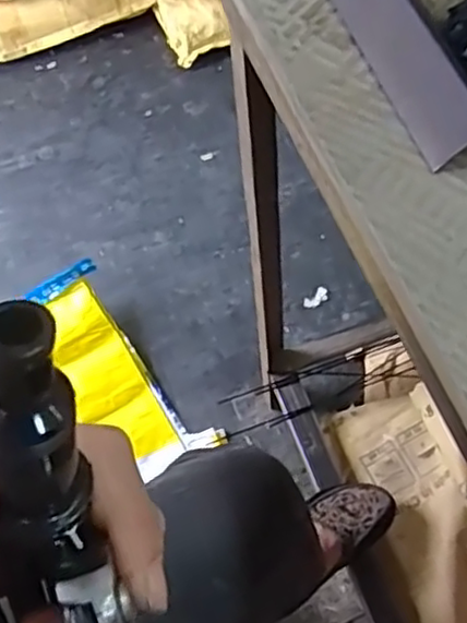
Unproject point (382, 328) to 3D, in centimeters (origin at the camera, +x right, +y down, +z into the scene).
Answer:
(22.4, 2.6, 105.2)

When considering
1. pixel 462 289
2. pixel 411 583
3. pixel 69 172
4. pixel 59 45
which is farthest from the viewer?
pixel 59 45

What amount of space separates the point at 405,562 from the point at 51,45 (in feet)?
4.444

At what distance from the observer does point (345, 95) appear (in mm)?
368

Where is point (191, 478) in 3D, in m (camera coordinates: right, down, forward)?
(-0.027, 0.108, 0.465)

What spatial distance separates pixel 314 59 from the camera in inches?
15.14

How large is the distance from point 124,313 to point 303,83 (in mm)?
936

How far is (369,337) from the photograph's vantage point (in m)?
1.043

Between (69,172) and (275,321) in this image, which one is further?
(69,172)

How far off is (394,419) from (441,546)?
7.02 inches

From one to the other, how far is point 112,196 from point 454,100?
1.144m

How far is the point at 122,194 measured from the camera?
55.66 inches

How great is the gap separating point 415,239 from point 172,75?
137.7 cm

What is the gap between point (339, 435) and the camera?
1011 millimetres

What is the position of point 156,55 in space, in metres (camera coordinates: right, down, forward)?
(-0.176, -0.588, 1.607)

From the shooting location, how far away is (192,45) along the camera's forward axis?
5.061ft

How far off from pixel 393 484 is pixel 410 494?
0.087 ft

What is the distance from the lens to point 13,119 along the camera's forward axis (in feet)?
5.143

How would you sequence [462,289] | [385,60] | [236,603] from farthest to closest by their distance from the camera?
[236,603]
[385,60]
[462,289]

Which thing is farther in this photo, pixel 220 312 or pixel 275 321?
pixel 220 312

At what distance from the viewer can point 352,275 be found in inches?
49.61

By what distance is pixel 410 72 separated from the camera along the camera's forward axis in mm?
358

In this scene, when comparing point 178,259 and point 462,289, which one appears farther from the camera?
point 178,259
